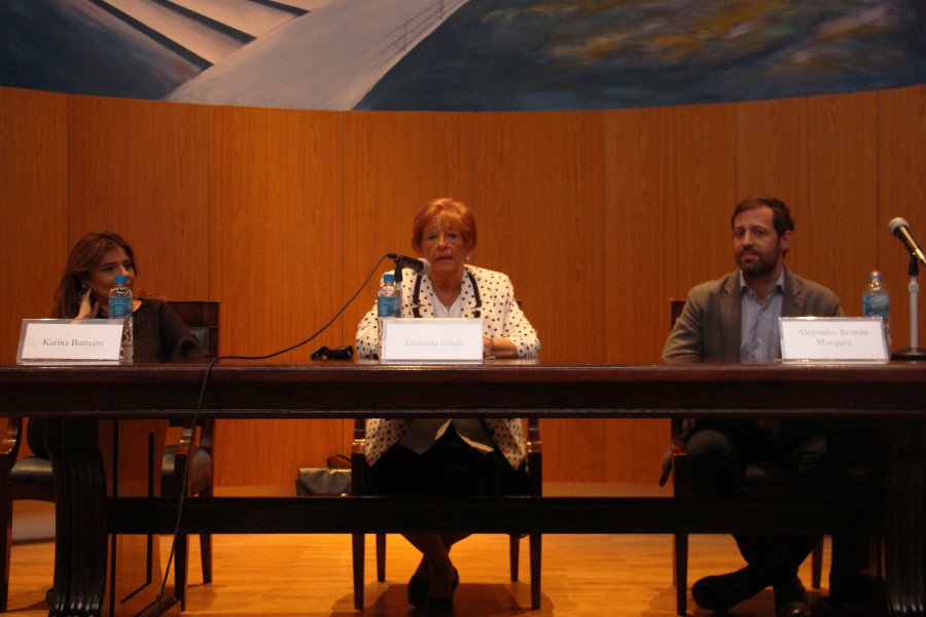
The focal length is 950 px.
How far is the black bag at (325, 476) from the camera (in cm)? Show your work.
Opposite edges: (295, 480), (351, 480)
Actual span ≈ 28.1 cm
Span in pixels = 351 - 295 = 56 px
Distance from the camera = focal length · actual span / span in pixels = 950 · 28.1 / 56 = 476.7 cm
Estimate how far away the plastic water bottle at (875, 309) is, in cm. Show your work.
Opposite edges: (873, 270), (888, 344)
Actual span ≈ 20.2 cm
Span in pixels = √((888 - 873)² + (344 - 270)²) = 76 px
Distance from the camera = focal length · actual span / span in pixels = 950 · 20.2 / 76 = 252.5 cm
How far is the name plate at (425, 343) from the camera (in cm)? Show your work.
Opposite edges: (379, 340), (484, 340)
Actual span ≈ 22.5 cm
Span in pixels = 484 - 379 = 105 px
Distance from the camera = focal length · actual span / span in pixels = 950 · 22.5 / 105 = 203.6 cm
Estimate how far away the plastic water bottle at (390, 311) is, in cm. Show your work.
Opposite edges: (393, 271), (377, 358)
Actual span ≈ 23.4 cm
Span in pixels = √((393 - 377)² + (358 - 271)²) = 88 px
Distance from the camera = focal length · actual span / span in pixels = 950 · 23.4 / 88 = 252.6 cm
